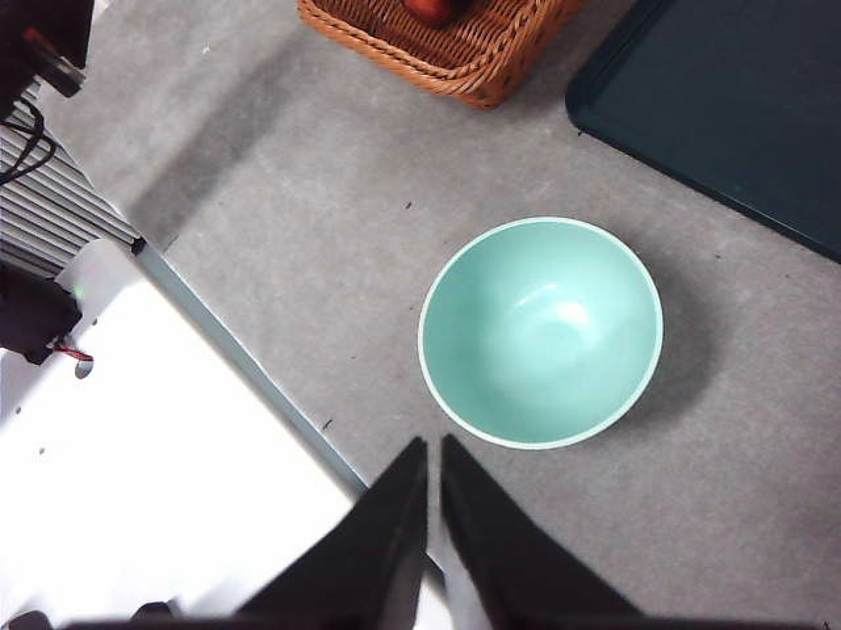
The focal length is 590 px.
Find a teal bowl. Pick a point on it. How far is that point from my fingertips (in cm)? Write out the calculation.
Where the fingertips would meet: at (435, 455), depth: about 12.3 cm
Teal bowl: at (542, 331), depth: about 34.1 cm
Ahead = object depth - fingertip depth = 34.1 - 12.3 = 21.8 cm
Right of the fingertips: about 6.3 cm
Down from the fingertips: about -1.9 cm
Distance = sqrt(ahead^2 + right^2 + down^2) = sqrt(21.8^2 + 6.3^2 + (-1.9)^2) = 22.8 cm
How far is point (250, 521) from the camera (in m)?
0.373
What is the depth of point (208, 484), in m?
0.394
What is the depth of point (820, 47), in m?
0.338
